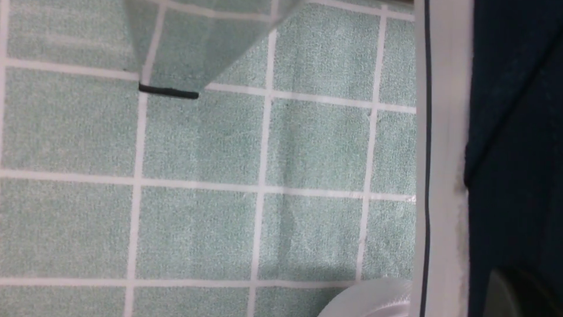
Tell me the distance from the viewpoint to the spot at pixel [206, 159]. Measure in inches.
8.4 inches
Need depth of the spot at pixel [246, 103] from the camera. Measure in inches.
8.5 inches
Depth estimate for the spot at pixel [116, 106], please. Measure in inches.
8.1 inches
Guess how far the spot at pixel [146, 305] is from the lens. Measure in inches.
8.4 inches
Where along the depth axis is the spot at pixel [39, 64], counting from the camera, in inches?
7.8 inches
